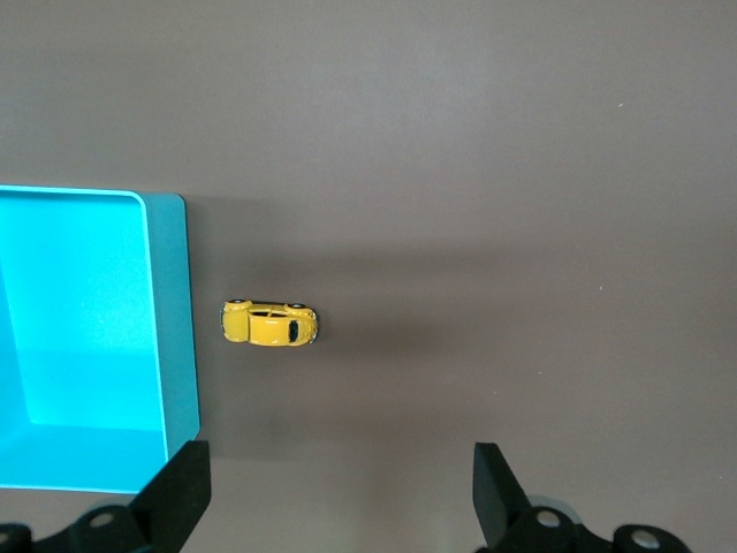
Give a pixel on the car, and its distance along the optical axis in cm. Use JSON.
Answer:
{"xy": [270, 324], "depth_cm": 49.2}

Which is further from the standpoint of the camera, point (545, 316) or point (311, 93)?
point (545, 316)

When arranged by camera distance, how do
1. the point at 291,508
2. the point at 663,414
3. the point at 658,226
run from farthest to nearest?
the point at 291,508 > the point at 663,414 > the point at 658,226

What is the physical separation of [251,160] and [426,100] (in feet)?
0.639

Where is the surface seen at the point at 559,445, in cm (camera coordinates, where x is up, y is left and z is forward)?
(-20.5, -23.4, 55.6)

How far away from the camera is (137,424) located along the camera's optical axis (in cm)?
56.6

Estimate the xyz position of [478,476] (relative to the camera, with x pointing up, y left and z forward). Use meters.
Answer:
(-0.063, -0.034, 0.144)

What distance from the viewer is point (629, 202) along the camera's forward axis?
0.477 metres

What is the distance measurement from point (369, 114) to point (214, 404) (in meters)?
0.392

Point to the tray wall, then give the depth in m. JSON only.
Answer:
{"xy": [172, 312], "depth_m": 0.455}

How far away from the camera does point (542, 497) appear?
1.889 feet

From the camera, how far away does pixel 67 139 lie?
479 mm

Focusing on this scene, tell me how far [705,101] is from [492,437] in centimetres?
43.4

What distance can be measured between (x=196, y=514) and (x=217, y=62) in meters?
0.445

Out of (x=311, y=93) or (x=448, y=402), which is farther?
(x=448, y=402)

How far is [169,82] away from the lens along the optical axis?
1.512 ft

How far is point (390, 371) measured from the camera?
53.7 centimetres

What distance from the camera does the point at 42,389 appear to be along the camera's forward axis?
1.826 feet

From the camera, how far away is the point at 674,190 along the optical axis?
0.473 m
